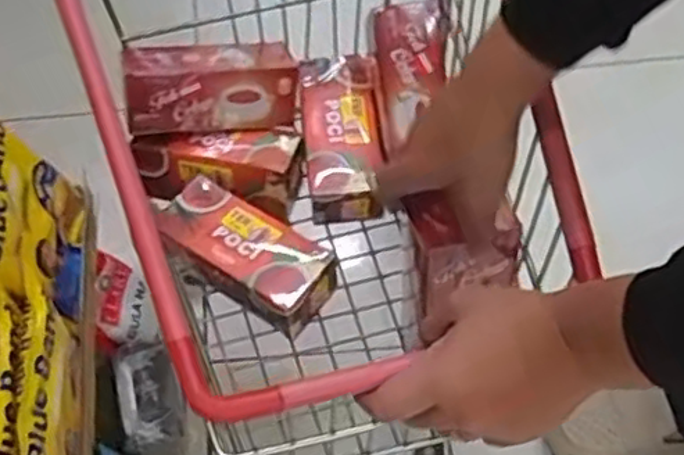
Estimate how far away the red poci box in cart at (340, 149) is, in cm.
68.4
